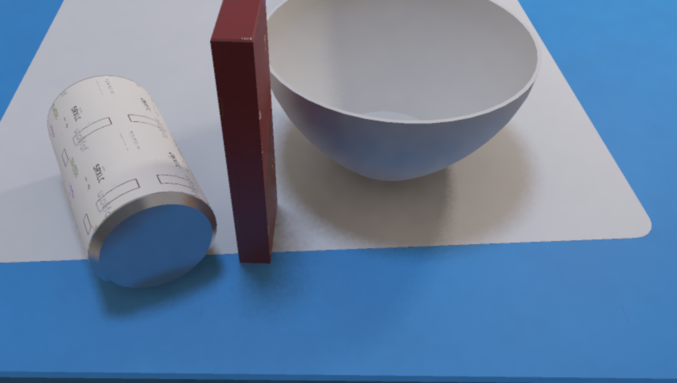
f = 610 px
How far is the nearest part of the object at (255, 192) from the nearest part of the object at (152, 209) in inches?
0.4in
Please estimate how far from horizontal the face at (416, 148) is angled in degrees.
73°
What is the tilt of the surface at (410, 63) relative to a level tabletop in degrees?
55°
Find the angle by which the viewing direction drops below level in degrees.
44°
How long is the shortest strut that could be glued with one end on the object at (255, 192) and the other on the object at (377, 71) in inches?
0.4in
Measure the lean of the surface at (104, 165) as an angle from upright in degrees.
69°
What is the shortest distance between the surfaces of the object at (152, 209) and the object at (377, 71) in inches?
2.5in
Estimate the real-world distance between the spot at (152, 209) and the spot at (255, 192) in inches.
2.0in
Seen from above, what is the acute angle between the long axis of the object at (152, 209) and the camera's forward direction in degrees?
30°
